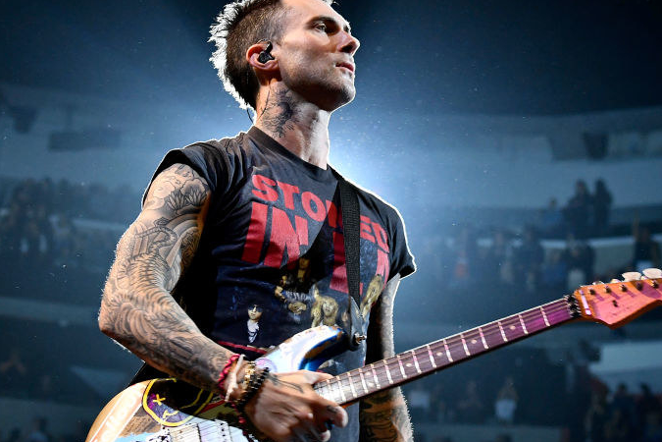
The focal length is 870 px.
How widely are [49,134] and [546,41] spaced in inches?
349

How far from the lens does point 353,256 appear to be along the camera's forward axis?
2.73m

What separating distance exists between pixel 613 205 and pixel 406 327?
4529 mm

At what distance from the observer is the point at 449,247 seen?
13878 mm

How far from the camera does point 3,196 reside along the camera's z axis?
43.8 feet

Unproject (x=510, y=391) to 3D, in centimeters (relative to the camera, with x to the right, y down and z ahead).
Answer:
(260, 246, 1281)

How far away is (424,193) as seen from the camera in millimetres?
13242

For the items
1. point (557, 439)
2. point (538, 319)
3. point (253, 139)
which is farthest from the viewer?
point (557, 439)

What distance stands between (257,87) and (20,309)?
11416 millimetres

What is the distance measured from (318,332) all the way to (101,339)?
11824mm

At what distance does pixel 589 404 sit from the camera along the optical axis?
12167mm

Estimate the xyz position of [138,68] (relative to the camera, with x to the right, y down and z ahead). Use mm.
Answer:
(-2117, -1679, 9542)

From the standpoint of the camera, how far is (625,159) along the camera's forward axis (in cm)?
1571

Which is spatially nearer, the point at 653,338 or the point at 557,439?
the point at 557,439

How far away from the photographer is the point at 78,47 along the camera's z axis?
962 cm

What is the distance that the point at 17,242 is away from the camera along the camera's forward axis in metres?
12.7

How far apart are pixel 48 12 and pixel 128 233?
777cm

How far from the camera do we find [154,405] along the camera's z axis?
235 cm

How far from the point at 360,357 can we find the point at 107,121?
12.4 metres

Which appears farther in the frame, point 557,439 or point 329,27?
point 557,439

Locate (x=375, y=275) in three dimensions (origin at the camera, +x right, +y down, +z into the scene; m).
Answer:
(0.14, 0.18, 2.85)

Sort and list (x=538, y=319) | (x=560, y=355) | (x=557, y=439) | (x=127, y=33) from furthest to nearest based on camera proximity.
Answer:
(x=560, y=355)
(x=557, y=439)
(x=127, y=33)
(x=538, y=319)

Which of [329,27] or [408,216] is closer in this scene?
[329,27]
